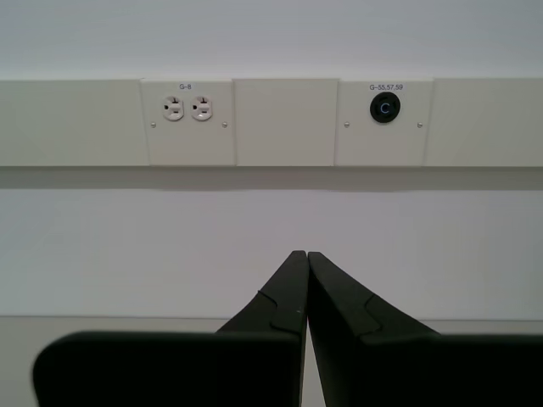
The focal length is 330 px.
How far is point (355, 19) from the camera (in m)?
0.37
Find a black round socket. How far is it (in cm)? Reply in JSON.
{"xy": [385, 105], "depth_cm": 37.9}
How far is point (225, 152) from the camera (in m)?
0.40
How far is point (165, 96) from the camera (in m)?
0.38
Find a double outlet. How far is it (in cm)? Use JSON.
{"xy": [172, 103], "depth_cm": 37.9}
